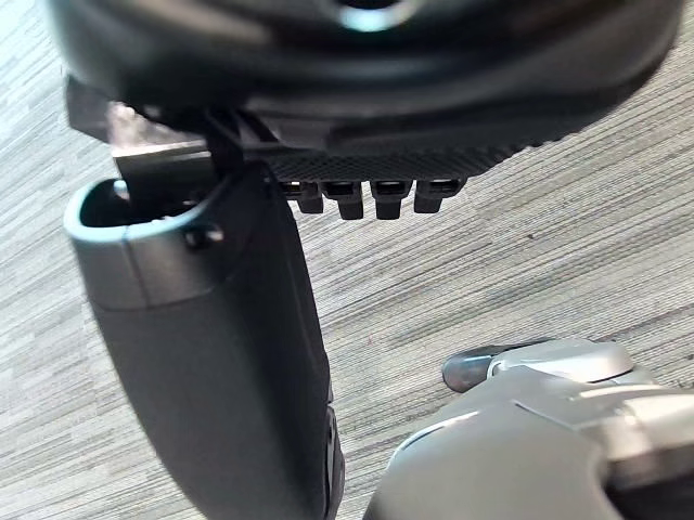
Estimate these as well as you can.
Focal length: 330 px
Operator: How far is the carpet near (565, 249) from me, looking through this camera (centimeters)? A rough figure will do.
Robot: 56 centimetres
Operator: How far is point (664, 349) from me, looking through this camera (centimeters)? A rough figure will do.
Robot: 50 centimetres
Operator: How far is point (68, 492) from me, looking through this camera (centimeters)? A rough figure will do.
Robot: 74 centimetres
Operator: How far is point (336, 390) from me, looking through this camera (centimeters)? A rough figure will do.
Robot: 62 centimetres
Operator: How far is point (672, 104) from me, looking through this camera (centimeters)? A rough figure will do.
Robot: 55 centimetres
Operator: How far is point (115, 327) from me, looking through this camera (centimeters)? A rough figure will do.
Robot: 4 centimetres
